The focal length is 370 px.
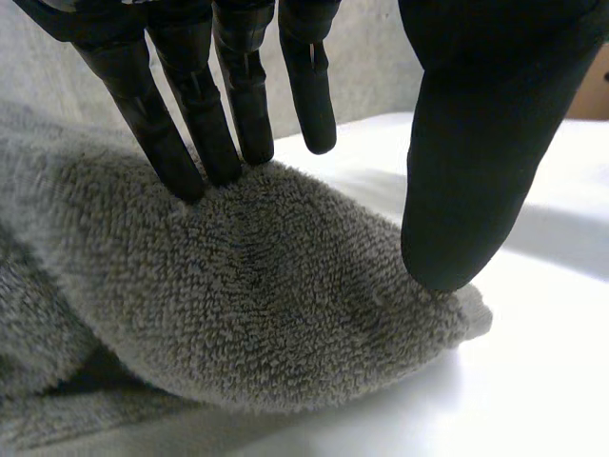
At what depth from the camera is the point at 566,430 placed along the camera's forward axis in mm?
141

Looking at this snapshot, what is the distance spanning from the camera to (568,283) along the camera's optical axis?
208 millimetres

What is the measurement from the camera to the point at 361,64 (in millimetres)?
812

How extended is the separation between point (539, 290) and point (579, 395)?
0.212 feet

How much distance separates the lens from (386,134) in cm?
64.9

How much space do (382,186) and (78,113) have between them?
0.49 metres

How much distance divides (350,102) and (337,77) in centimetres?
6.3

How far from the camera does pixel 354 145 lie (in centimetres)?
60.3

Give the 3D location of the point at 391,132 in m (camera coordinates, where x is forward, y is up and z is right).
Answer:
(0.662, 0.176, 0.153)

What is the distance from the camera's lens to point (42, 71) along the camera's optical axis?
1.760 feet

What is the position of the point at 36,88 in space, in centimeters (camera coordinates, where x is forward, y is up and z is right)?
(53.9, 20.9, -39.1)

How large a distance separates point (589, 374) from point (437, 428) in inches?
2.85

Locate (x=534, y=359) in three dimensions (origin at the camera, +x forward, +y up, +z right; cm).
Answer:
(16.4, -5.7, 10.1)

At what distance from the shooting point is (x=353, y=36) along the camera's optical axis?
78.4 cm

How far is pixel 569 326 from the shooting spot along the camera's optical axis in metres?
0.18

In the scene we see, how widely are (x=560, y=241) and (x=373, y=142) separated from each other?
0.39 metres

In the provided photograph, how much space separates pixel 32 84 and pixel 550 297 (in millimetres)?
671

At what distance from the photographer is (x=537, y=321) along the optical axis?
182 millimetres
